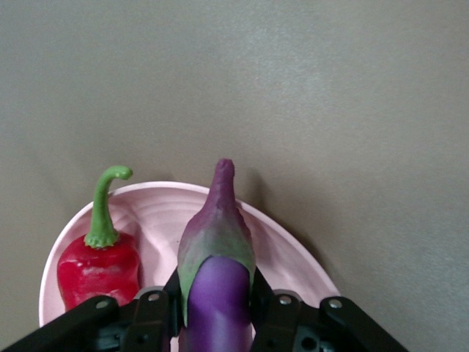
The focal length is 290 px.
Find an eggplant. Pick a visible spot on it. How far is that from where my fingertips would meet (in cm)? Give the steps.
Where the fingertips would meet: pixel (218, 286), depth ≈ 16.4 cm
Eggplant: pixel (215, 253), depth ≈ 11.6 cm
Ahead = object depth - fingertip depth = 11.6 - 16.4 = -4.8 cm
Right of the fingertips ≈ 0.2 cm
Down from the fingertips ≈ -3.2 cm
Total distance = √(ahead² + right² + down²) = √((-4.8)² + 0.2² + (-3.2)²) = 5.8 cm
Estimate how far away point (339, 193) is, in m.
0.145
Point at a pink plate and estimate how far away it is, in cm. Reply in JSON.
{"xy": [154, 212], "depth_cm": 16.6}
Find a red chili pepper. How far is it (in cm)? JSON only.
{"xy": [100, 263], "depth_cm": 14.9}
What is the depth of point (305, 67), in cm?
14.2
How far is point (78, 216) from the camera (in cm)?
16.3
